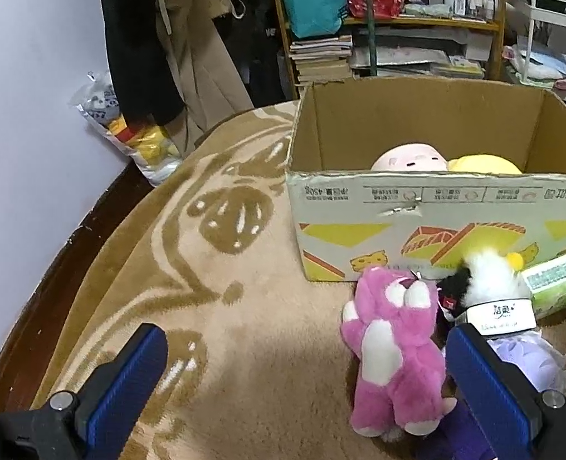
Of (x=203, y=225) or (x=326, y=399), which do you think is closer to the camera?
(x=326, y=399)

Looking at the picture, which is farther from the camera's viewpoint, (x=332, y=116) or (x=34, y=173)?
(x=34, y=173)

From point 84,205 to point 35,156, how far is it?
0.868ft

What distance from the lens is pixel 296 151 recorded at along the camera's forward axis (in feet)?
0.738

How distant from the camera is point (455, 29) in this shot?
84.3 centimetres

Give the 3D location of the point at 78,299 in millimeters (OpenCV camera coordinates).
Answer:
(-288, 97, 415)

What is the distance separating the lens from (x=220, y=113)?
1.074m

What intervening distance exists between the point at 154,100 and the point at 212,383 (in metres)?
0.886

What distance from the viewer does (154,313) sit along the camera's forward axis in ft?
0.988

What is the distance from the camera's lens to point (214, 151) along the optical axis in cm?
49.8

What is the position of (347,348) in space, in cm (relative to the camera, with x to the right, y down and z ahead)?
(4.6, 8.7, 23.8)

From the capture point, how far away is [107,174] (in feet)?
3.606

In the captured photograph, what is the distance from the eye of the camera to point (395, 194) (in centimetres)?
19.4

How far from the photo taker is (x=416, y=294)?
7.57 inches

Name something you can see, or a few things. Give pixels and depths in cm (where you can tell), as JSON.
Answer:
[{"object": "open cardboard box", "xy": [452, 222], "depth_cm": 20.4}, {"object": "yellow plush", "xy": [488, 165]}, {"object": "wooden shelf", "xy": [433, 22], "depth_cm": 80.5}, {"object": "pink plush bear", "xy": [393, 361], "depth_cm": 18.8}, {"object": "pink-headed doll", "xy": [410, 156], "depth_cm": 27.6}, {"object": "black-and-white plush", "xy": [479, 283], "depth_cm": 20.2}]

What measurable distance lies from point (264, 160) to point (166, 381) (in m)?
0.280

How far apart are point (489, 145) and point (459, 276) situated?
169 millimetres

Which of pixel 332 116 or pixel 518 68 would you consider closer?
pixel 332 116
